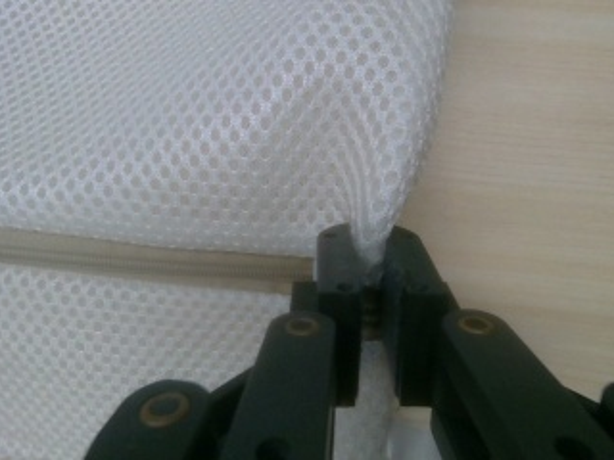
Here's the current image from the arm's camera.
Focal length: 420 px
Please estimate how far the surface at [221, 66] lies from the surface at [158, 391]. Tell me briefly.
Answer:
The estimated distance from the surface at [158, 391] to the surface at [221, 66] is 8.4 centimeters.
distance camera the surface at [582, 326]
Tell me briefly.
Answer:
In camera coordinates, the surface at [582, 326] has a depth of 13.8 centimeters.
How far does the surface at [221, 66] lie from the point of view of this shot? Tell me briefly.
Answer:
The surface at [221, 66] sits 11.2 centimeters from the camera.
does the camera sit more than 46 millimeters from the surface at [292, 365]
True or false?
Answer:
True.
